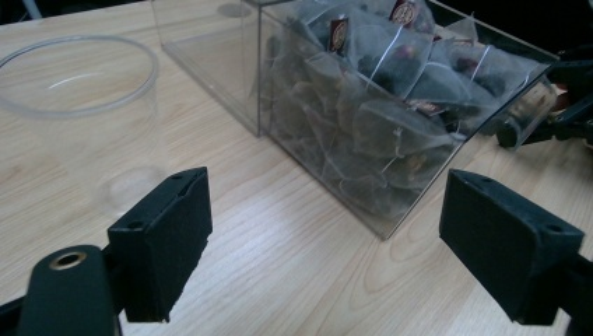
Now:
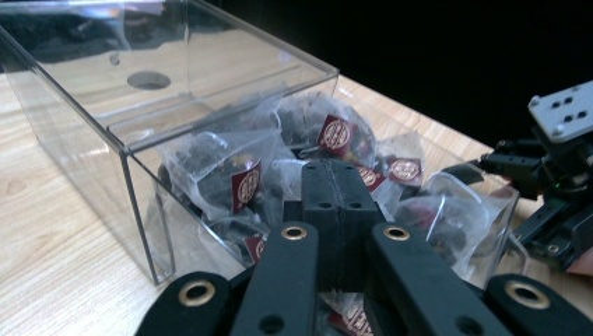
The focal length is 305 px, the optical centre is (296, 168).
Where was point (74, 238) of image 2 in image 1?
[198, 107]
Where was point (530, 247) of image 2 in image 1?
[573, 126]
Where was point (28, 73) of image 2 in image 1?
out of view
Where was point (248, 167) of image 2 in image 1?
[341, 18]
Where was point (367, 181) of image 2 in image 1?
[427, 38]
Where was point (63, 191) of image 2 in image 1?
[185, 79]
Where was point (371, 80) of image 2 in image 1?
hidden
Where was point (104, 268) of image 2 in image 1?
[221, 125]
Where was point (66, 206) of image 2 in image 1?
[189, 88]
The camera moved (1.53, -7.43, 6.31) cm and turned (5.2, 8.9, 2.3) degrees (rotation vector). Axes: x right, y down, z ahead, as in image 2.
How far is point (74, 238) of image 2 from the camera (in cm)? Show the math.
In image 1: (198, 107)
Lens distortion: small
Corrected for the turn = (198, 107) rotated by (-5.2, -8.9, -2.3) degrees = (142, 138)
Shift in y = 138 − 238 = -100 px
Pixels from centre = 138 − 168 = -30 px
Depth = (focal length × move down − pixels from centre × move ahead) / shift = (305 × (-7.43) − (-30) × 6.31) / (-100) = (-2266.15 − (-189.3)) / (-100) = -2076.85 / (-100) = 20.8 cm
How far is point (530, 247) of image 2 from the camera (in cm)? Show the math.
In image 1: (573, 126)
Lens distortion: small
Corrected for the turn = (573, 126) rotated by (-5.2, -8.9, -2.3) degrees = (494, 148)
Shift in y = 148 − 247 = -99 px
Pixels from centre = 148 − 168 = -20 px
Depth = (focal length × move down − pixels from centre × move ahead) / shift = (305 × (-7.43) − (-20) × 6.31) / (-99) = (-2266.15 − (-126.2)) / (-99) = -2139.95 / (-99) = 21.6 cm
